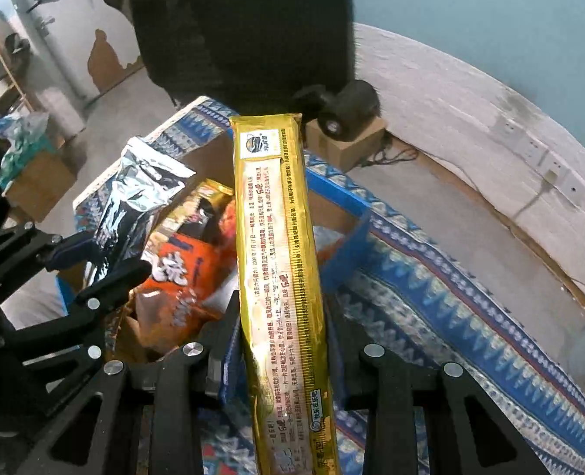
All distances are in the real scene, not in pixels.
The distance of the spot at column 335, row 243 from the spot at column 415, row 390 is about 191 mm.
Comparing the spot at column 89, row 371 with the spot at column 415, row 390, the object at greater depth is the spot at column 89, row 371.
In this photo, of the spot at column 421, row 124 and the spot at column 132, row 130, the more distant one is the spot at column 132, row 130.
Between the spot at column 68, row 321 and the spot at column 112, row 55, the more distant from the lens is the spot at column 112, row 55.
The estimated depth of the spot at column 335, row 243 from the camera is 250 mm.
